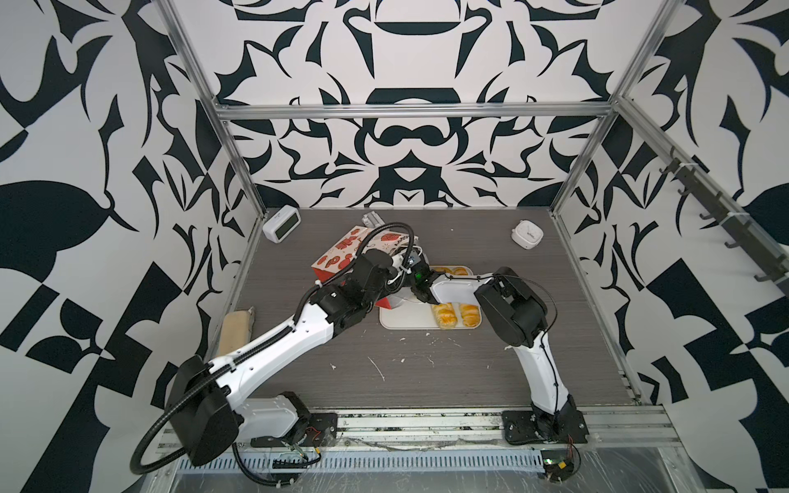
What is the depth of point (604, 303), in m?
1.017
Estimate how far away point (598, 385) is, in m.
0.821
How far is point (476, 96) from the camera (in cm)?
94.4
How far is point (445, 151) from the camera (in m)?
1.086
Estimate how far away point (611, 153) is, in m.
0.990
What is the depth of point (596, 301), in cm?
103.0
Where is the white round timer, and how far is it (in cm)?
(527, 234), 111.0 cm
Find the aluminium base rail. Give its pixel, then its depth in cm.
(435, 440), 74.0 cm
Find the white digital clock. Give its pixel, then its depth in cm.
(282, 222), 108.9 cm
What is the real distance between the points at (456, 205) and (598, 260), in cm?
53.2
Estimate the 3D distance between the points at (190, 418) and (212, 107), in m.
0.865
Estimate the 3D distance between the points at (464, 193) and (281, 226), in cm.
69.8
